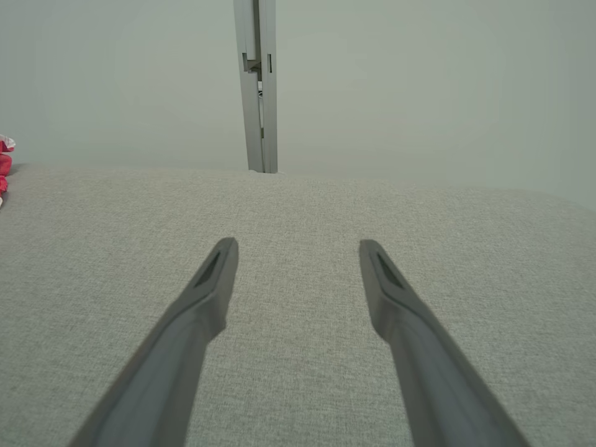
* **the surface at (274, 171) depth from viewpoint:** 77 centimetres.
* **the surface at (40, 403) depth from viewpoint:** 17 centimetres.
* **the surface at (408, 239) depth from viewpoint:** 31 centimetres.
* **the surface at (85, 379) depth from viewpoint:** 19 centimetres.
